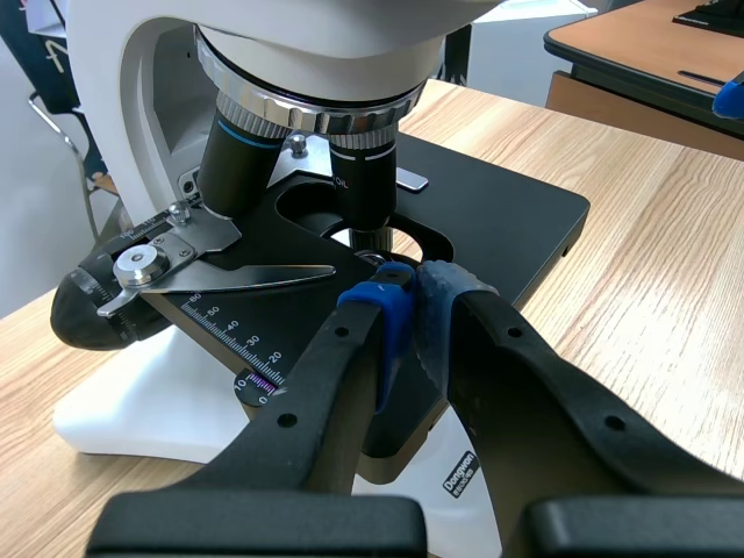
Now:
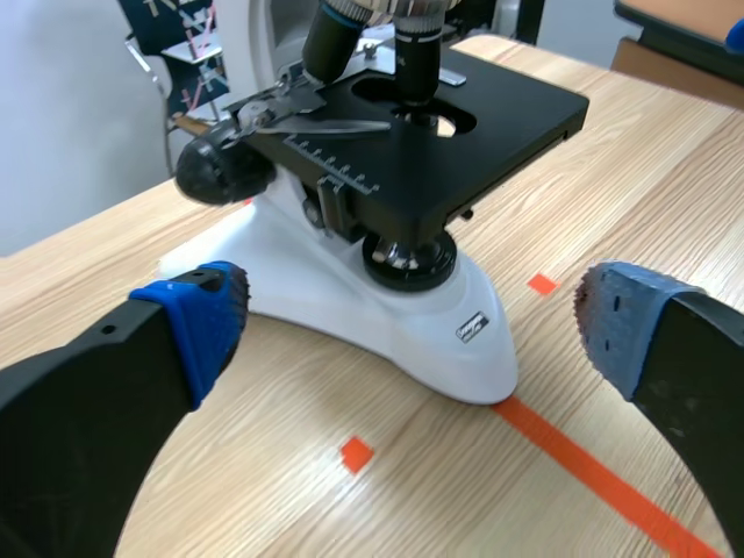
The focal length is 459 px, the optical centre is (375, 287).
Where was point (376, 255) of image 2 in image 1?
hidden
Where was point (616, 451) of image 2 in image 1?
out of view
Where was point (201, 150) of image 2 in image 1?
[84, 287]
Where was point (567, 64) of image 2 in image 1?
[510, 106]
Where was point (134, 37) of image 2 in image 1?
[38, 97]
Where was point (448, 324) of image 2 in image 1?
[433, 476]
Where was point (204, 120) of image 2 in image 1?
hidden
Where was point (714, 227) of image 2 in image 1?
[696, 282]
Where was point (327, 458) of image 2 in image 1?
out of view
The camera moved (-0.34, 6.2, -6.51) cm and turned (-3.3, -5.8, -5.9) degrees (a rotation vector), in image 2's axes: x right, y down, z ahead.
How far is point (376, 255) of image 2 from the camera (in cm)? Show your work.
In image 1: hidden, so can't triangulate
Estimated depth: about 30.3 cm
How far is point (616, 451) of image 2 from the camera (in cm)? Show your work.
In image 1: out of view, so can't triangulate
Estimated depth: about 29.9 cm
